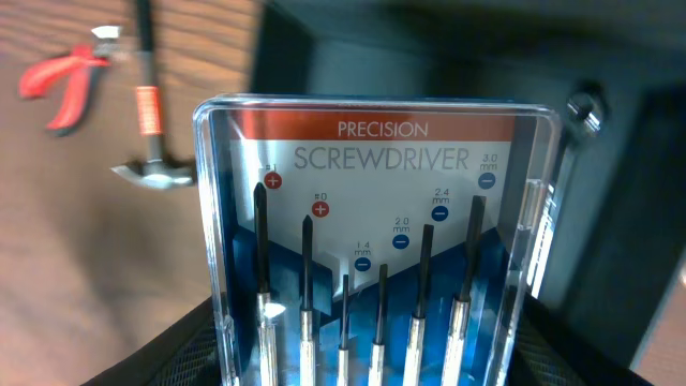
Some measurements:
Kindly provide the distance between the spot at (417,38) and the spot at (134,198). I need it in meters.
That's roughly 0.257 m.
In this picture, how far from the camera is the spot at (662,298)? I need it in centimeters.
15.6 cm.
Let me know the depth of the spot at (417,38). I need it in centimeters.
Maybe 20.9 cm.
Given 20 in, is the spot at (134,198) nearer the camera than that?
Yes
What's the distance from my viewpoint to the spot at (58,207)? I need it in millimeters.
318 mm or so.
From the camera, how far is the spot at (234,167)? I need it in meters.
The depth is 0.066 m.
